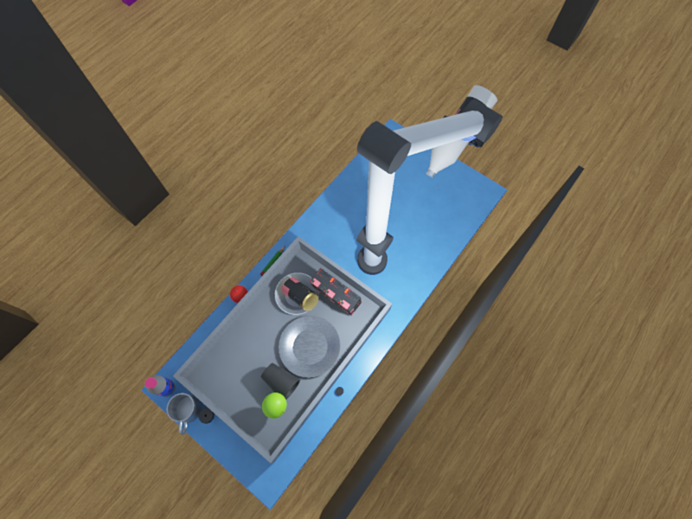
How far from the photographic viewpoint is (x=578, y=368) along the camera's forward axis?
2.285m

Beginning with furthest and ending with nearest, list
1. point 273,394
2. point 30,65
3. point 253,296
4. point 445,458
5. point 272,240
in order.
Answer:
point 272,240, point 445,458, point 30,65, point 253,296, point 273,394

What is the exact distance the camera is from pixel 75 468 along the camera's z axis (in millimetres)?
2121

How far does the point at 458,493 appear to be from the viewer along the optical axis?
6.804 ft

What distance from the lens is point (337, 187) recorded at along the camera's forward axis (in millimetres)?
1730

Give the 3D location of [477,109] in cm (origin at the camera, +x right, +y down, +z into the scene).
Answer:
(34.1, -38.8, 117.0)

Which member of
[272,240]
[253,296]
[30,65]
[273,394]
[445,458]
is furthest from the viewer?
[272,240]

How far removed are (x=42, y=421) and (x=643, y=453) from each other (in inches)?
113.51

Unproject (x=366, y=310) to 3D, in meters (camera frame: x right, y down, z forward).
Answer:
(0.069, 0.173, 1.541)

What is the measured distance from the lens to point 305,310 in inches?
57.71

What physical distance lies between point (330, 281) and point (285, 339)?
246mm

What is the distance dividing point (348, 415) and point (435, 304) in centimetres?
73.0

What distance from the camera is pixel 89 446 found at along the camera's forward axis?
2156mm

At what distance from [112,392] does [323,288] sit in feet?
4.808

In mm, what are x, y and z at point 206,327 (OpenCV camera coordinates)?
(-471, 229, 1523)

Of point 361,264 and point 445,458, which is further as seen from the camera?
point 445,458

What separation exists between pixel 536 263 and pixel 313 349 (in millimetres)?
1571

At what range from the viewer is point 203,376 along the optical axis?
1.459 m

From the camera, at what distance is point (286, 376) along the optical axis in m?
1.388

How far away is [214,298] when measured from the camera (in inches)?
95.86

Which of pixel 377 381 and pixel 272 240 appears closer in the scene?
pixel 377 381

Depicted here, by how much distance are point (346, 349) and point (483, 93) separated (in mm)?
922
